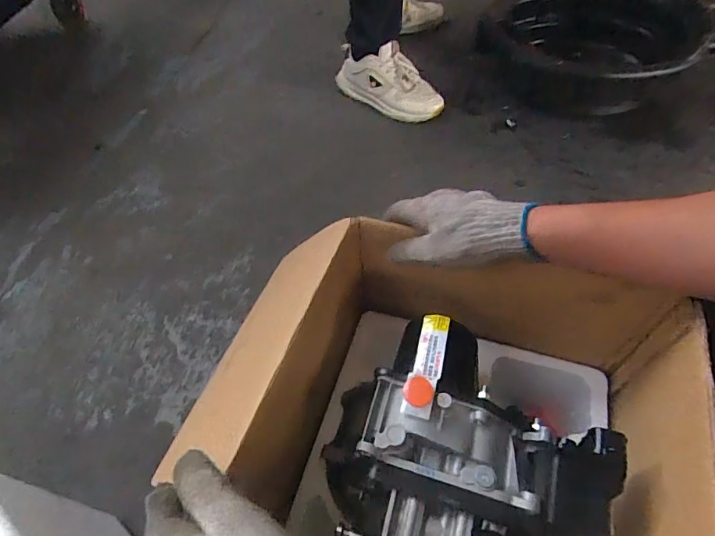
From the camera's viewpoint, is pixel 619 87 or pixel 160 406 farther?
pixel 619 87

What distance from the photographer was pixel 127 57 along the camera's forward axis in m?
1.425

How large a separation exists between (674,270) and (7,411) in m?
0.864

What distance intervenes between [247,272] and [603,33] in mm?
1112

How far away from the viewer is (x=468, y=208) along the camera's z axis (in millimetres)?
405

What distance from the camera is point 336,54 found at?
1.194m

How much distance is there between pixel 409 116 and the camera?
3.425ft

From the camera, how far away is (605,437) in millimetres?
363

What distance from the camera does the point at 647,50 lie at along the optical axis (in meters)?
1.165

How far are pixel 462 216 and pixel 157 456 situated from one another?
1.795ft

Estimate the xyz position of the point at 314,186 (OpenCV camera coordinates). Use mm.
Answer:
(-93, -174, 935)

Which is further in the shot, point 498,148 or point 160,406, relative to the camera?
point 498,148

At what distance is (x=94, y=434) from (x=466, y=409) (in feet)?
1.808

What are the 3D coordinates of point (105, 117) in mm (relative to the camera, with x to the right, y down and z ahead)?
(-717, -427, 1215)

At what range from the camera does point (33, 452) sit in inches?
25.45

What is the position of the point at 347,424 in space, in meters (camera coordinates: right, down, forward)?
(-0.012, 0.163, 0.479)

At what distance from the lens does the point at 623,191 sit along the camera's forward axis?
35.82 inches

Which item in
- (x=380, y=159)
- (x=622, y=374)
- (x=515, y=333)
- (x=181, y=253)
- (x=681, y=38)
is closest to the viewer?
(x=622, y=374)

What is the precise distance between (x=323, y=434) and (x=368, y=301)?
0.164m

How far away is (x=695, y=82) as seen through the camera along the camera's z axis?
105.6 cm

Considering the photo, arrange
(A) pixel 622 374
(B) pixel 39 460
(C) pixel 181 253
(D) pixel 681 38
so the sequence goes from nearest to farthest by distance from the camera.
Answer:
(A) pixel 622 374
(B) pixel 39 460
(C) pixel 181 253
(D) pixel 681 38

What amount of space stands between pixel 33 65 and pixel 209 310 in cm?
95.5

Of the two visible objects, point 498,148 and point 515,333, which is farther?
point 498,148
